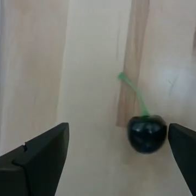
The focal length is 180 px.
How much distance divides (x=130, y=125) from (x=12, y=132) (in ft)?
0.297

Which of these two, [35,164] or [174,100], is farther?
[174,100]

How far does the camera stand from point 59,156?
0.089m

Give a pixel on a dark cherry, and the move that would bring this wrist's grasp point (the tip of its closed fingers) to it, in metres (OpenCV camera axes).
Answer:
[146,133], offset (0.017, 0.002, -0.002)

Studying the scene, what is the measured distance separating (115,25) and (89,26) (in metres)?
0.018

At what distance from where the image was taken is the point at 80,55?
0.128 m

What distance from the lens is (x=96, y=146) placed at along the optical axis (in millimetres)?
128

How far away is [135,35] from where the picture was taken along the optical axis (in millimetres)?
122

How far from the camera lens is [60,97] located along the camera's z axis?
0.429 ft

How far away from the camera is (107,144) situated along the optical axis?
12.7 cm

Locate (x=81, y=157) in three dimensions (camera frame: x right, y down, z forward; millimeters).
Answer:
(-12, 44, 130)

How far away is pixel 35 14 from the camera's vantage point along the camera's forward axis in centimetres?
13.1

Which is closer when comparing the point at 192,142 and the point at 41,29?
the point at 192,142

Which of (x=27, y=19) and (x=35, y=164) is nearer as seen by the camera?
(x=35, y=164)

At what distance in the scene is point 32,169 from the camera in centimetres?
6.3

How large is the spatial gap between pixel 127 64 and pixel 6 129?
4.10 inches

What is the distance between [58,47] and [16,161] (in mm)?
90

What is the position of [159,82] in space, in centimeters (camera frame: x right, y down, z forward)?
(4.2, -1.1, 12.1)
